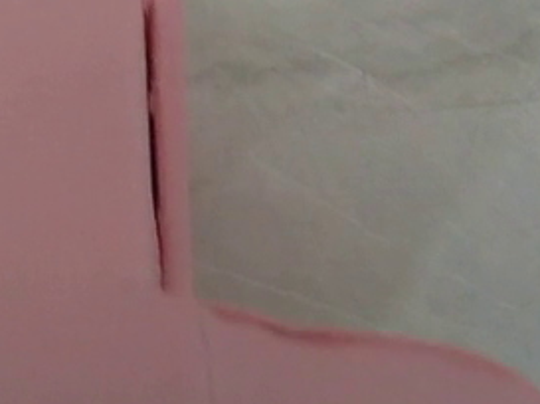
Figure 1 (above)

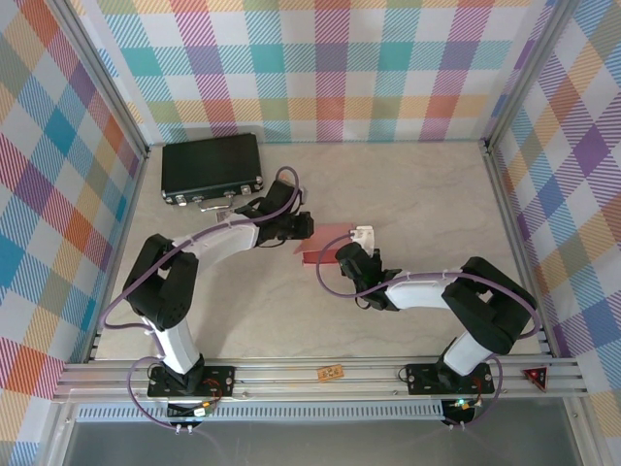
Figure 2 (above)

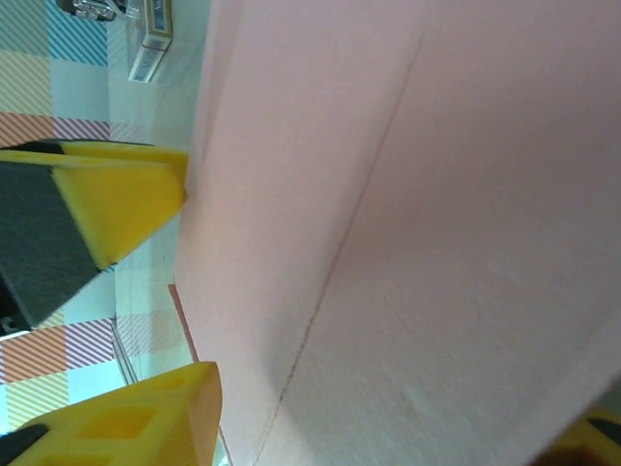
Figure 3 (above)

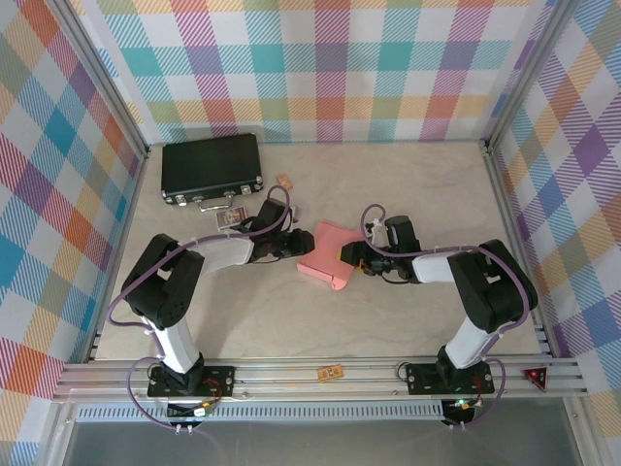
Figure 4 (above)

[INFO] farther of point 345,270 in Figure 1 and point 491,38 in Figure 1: point 491,38 in Figure 1
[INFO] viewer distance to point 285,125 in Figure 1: 0.18m
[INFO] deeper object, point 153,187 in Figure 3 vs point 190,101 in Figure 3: point 190,101 in Figure 3
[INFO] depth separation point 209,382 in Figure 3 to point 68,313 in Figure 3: 0.58m
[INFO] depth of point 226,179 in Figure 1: 0.17m
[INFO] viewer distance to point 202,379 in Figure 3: 0.08m
